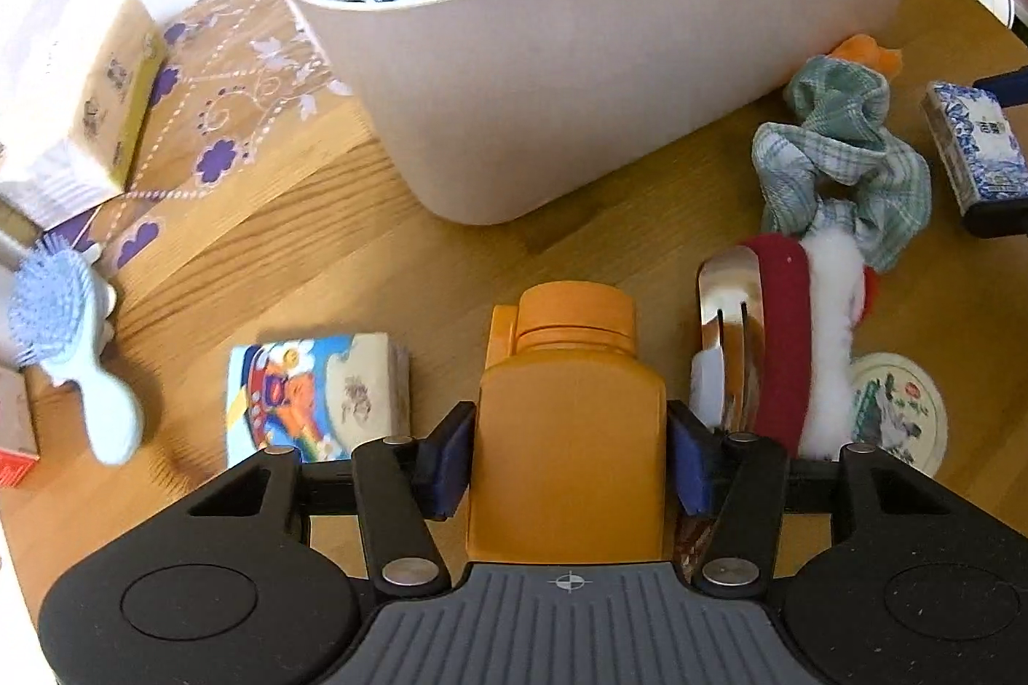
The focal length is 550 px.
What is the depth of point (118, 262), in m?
0.19
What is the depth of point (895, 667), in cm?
4.0
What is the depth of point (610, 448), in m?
0.11
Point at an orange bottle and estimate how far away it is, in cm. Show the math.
Location: (571, 419)
Endpoints: (477, 421), (665, 425)
Span in the image = √((665 − 477)² + (425 − 421)²) = 188 px
True span ≈ 4.1 cm
Distance from the camera = focal length × true span ÷ span in the image = 550 × 4.1 ÷ 188 = 12.0 cm
